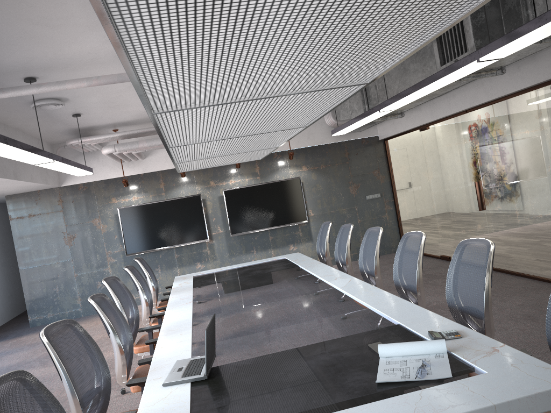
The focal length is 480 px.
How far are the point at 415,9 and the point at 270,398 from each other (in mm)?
1839

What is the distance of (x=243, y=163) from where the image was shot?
970 cm

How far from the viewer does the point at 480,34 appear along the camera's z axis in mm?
4456

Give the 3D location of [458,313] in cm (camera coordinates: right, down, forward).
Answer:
(131, 76, 341)

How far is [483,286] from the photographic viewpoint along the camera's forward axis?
10.1 feet

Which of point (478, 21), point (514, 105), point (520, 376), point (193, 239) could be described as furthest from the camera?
point (193, 239)

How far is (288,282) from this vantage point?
16.8ft

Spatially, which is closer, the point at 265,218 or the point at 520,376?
the point at 520,376

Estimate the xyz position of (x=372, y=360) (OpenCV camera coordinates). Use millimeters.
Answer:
(520, 830, 2568)

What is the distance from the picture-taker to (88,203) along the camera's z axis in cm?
921

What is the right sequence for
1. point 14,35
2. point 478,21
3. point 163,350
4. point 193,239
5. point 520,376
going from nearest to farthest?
point 520,376 < point 163,350 < point 14,35 < point 478,21 < point 193,239

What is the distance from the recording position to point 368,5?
5.45 ft

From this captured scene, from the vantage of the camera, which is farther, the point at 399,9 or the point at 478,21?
the point at 478,21

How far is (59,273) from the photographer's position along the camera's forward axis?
359 inches

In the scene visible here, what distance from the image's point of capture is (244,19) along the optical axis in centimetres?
158

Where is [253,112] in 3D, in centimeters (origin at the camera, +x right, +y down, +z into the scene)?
(-16, -67, 340)

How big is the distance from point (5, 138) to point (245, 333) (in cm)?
244

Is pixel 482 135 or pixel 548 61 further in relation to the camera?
pixel 482 135

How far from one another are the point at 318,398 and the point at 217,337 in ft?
4.73

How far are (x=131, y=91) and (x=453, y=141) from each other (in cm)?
495

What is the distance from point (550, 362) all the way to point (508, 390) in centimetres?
229

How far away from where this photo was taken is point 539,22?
119 inches

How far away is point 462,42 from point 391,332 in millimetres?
3085
